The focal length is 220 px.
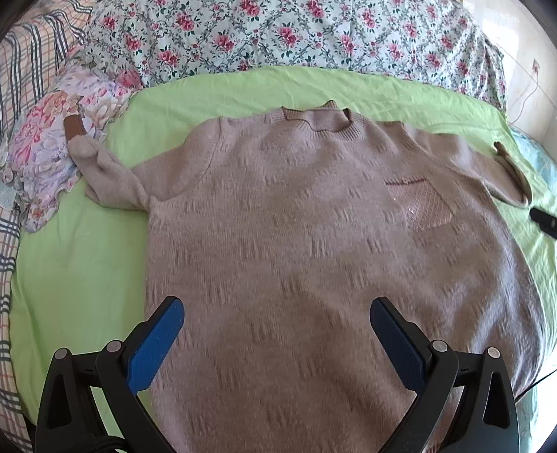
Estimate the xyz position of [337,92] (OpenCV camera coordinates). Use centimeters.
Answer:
(13.8, -31.6, 44.8)

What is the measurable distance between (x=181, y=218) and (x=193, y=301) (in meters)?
0.093

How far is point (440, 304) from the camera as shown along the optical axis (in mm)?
171

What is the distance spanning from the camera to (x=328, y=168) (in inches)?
11.25

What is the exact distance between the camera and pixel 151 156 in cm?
34.3

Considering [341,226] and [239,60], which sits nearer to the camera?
[341,226]

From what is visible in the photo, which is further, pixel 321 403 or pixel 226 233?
pixel 226 233

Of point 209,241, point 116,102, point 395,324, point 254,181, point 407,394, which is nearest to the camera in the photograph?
point 395,324

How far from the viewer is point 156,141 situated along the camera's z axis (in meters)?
0.363

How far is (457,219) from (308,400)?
281 millimetres

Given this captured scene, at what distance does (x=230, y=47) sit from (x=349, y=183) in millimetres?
470

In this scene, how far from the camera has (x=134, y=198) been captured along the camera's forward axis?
233 mm

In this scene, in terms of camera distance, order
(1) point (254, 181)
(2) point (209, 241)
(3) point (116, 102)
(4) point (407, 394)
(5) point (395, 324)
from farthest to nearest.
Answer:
(3) point (116, 102) > (1) point (254, 181) > (2) point (209, 241) > (4) point (407, 394) > (5) point (395, 324)

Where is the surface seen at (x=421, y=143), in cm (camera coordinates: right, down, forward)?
(27.5, -16.3, 35.0)

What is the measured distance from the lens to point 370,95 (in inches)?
16.91

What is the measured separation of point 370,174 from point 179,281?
27.3 centimetres

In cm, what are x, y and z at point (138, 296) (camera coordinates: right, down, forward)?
(-14.6, 7.2, 19.4)

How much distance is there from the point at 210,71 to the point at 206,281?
0.544 m

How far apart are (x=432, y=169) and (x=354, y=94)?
0.268 metres

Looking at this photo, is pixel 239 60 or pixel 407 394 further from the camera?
pixel 239 60

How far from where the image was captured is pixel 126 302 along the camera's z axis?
0.188m

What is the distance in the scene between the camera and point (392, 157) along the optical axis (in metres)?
0.328

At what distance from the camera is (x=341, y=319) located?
17.0 centimetres
